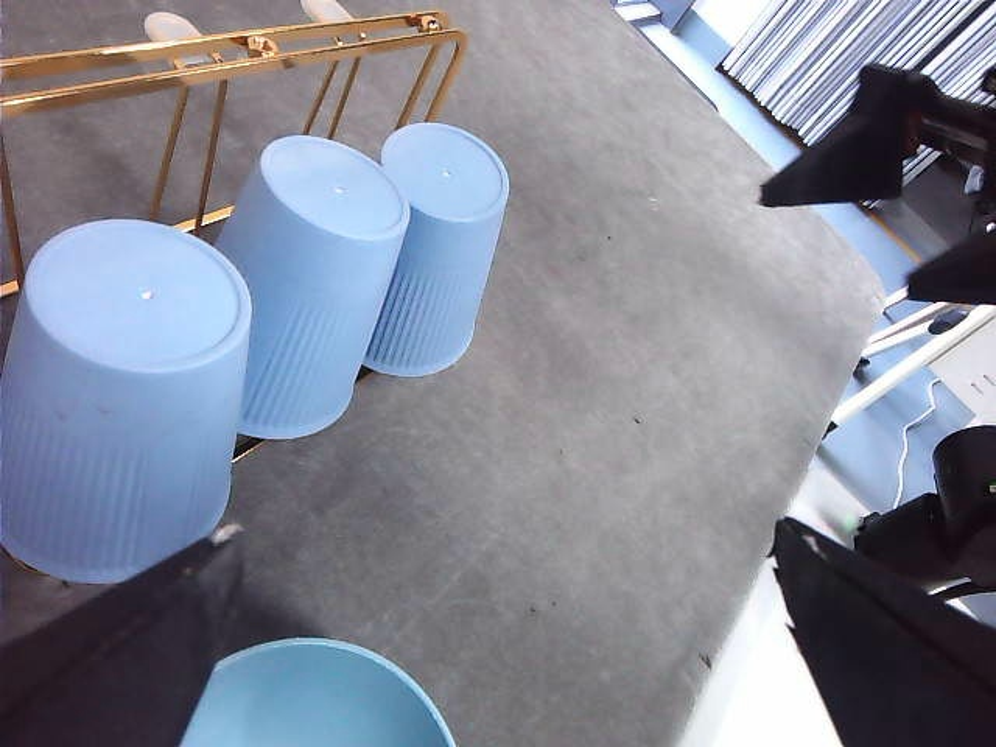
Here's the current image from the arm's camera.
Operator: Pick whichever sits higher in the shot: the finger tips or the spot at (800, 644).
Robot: The finger tips.
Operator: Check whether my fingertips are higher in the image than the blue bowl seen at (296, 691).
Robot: Yes.
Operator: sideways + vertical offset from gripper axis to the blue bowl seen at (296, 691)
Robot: Left 8.2 cm, down 13.7 cm.
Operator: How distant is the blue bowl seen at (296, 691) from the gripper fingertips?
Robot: Approx. 19.1 cm.
